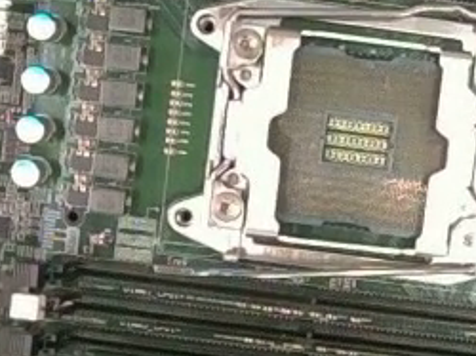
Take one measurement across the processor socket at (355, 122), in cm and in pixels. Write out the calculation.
Physical size ≈ 7.6 cm
Edge pixels: (338, 270), (369, 9)
Apparent size = √((369 - 338)² + (270 - 9)²) = 263 px
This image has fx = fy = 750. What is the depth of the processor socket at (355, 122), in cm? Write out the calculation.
Distance from the camera = focal length · physical size / apparent size = 750 · 7.6 / 263 = 21.7 cm
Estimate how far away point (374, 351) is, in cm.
22.2
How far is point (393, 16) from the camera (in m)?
0.214
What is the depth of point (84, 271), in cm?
21.8
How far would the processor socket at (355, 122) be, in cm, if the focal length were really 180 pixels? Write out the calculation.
Distance from the camera = focal length · physical size / apparent size = 180 · 7.6 / 263 = 5.2 cm
